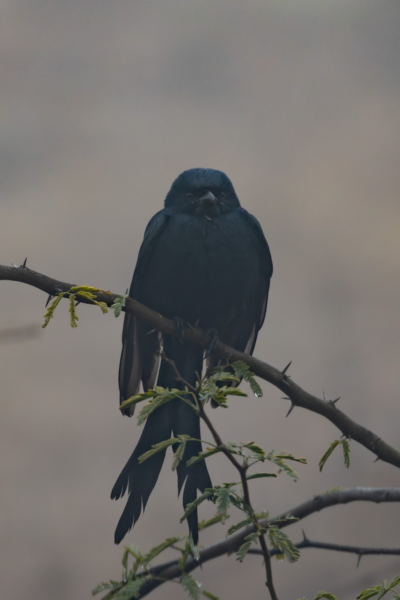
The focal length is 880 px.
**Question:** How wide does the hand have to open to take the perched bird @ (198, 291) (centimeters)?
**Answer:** 8.9cm, roughly.

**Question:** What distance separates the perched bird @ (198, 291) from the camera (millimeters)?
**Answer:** Close to 580mm.

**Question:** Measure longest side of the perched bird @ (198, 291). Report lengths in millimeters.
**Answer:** 255mm.

